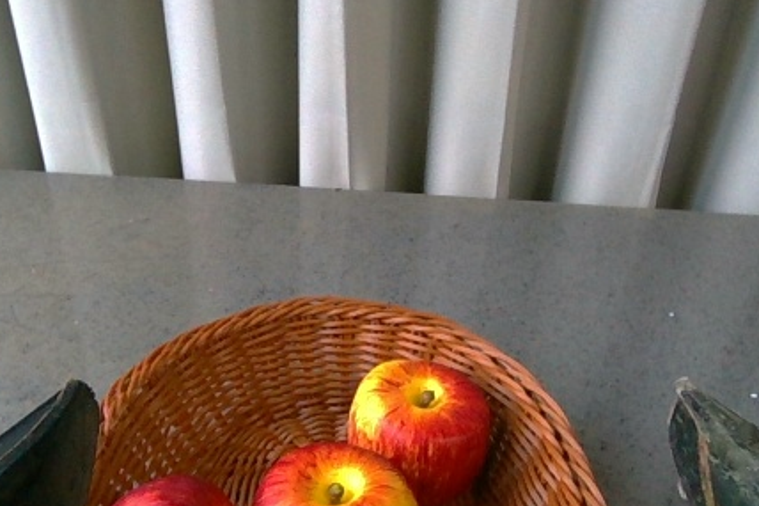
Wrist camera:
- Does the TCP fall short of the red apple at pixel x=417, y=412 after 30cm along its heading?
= No
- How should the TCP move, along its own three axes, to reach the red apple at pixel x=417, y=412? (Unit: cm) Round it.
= right: 4, down: 16 and forward: 18
